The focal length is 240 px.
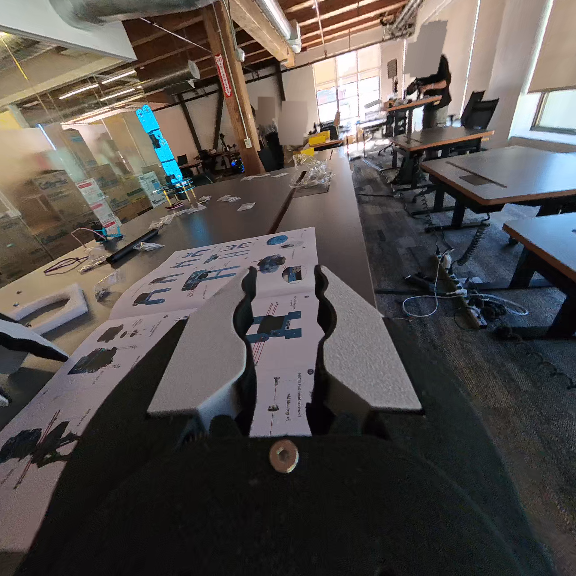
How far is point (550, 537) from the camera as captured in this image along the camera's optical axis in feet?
2.51

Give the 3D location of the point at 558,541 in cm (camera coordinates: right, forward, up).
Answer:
(84.5, 75.5, -79.0)

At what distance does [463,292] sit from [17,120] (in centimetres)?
407.0

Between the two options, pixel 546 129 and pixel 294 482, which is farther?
pixel 546 129

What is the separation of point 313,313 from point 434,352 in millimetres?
1436

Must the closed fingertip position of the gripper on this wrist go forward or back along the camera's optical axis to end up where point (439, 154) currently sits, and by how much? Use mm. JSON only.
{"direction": "forward", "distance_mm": 2624}

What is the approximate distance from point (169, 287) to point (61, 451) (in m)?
0.20

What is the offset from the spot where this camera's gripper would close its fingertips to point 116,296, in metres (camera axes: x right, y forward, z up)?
(-0.265, 0.224, -0.026)

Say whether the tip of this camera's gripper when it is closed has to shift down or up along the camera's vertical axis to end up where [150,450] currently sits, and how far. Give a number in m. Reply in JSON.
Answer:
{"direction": "down", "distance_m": 0.050}

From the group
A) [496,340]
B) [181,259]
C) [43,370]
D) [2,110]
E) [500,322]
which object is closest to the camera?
[43,370]

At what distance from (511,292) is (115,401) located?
220.1 cm

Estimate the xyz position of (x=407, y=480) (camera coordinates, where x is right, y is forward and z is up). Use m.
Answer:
(0.023, 0.047, -0.037)

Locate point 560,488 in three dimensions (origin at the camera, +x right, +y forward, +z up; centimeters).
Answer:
(95.2, 84.5, -70.2)

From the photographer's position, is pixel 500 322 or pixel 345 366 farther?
pixel 500 322

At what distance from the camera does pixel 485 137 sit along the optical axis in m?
2.41

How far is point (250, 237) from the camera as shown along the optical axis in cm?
46.6

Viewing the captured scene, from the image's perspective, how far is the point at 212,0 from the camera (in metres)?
2.51

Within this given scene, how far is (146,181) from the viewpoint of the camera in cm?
364.1

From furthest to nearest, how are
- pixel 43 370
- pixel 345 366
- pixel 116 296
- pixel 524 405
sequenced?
pixel 524 405 > pixel 116 296 > pixel 43 370 > pixel 345 366

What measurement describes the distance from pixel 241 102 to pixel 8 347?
4.26 meters

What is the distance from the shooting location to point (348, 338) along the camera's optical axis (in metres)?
0.08

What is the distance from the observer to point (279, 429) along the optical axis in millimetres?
162

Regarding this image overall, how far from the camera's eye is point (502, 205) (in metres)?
1.40

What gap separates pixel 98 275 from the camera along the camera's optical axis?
47.2cm

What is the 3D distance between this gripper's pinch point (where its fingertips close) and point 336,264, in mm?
185

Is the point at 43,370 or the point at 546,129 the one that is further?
the point at 546,129

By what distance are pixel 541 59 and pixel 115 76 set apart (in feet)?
19.36
